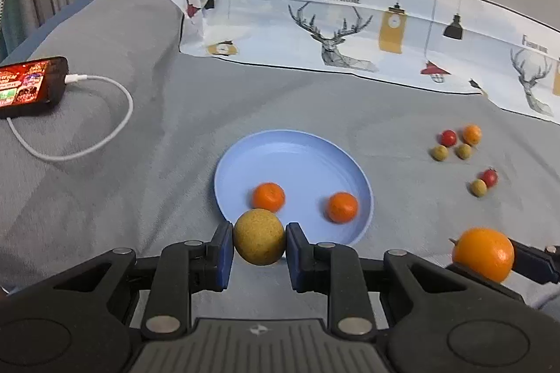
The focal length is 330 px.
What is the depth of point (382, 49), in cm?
70.6
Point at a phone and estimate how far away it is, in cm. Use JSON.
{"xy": [27, 87], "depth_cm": 24.3}
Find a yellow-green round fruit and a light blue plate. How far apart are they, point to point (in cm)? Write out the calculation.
Yellow-green round fruit: at (440, 151), depth ≈ 48.2 cm
Light blue plate: at (308, 165), depth ≈ 44.1 cm
Offset across the image ≈ 23.2 cm
Depth offset = 48.2 - 44.1 = 4.1 cm
Straight-line distance = √(offset across the image² + depth offset²) = √(23.2² + 4.1²) = 23.6 cm
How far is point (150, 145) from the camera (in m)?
0.41
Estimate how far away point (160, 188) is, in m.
0.39
